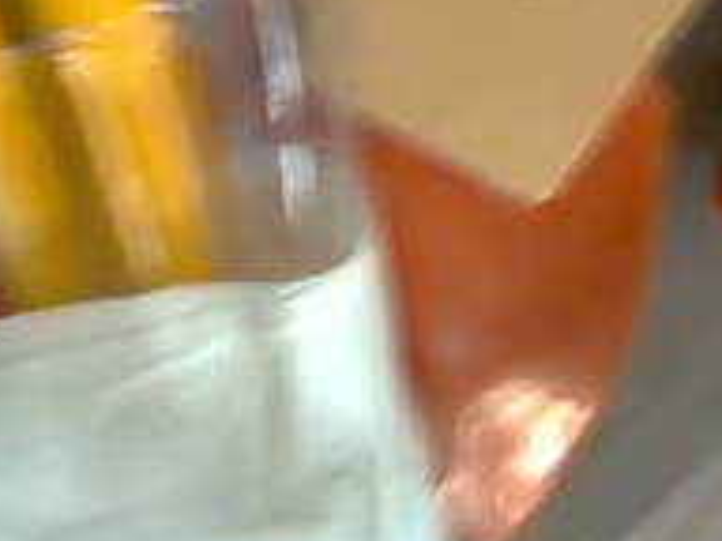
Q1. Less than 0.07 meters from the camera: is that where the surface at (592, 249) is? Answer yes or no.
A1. no

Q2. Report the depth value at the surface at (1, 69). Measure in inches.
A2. around 4.7 inches

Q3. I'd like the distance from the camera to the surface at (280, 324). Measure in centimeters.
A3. around 13.0 centimeters

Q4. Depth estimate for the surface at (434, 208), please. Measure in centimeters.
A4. around 14.0 centimeters

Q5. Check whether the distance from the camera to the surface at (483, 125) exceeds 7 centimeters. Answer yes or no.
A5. yes

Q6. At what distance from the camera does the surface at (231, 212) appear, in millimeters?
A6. around 130 millimeters

